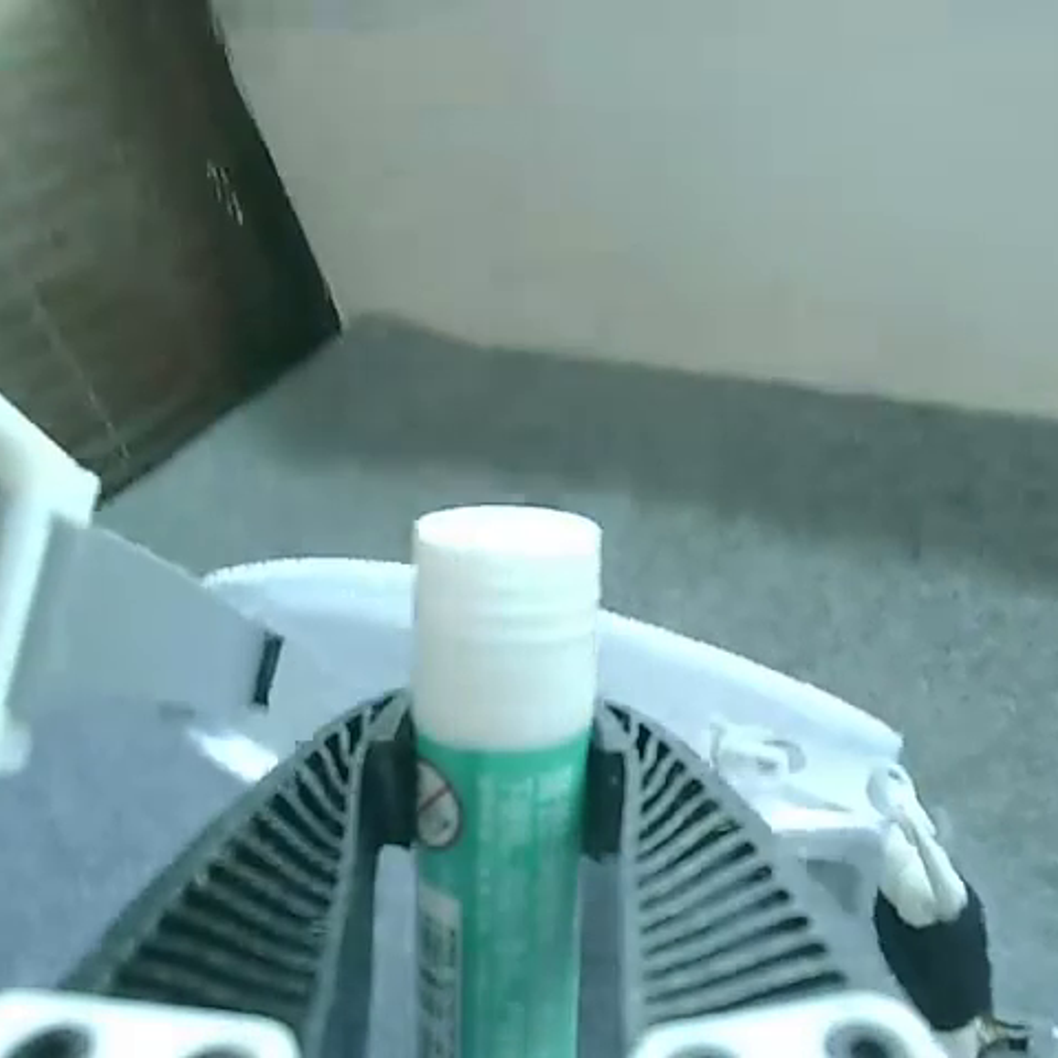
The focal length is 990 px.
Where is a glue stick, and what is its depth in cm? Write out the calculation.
Position in the image: (508, 574)
Opposite edges: (417, 781), (583, 784)
Span in pixels = sqrt((583 - 417)**2 + (784 - 781)**2) = 166 px
Actual span ~ 1.8 cm
Distance from the camera = focal length * actual span / span in pixels = 990 * 1.8 / 166 = 10.7 cm
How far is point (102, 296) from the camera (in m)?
0.602
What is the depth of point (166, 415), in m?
0.663
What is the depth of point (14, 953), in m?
0.384
